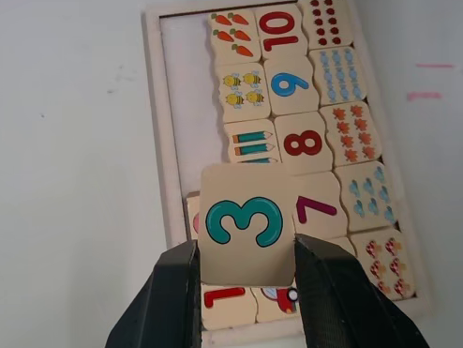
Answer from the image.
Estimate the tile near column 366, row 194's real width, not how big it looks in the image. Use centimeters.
2.9 cm
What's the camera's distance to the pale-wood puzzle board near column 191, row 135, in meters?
0.210 m
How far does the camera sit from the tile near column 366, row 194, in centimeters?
20.2 cm
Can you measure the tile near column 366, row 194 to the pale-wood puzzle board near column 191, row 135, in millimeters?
102 mm
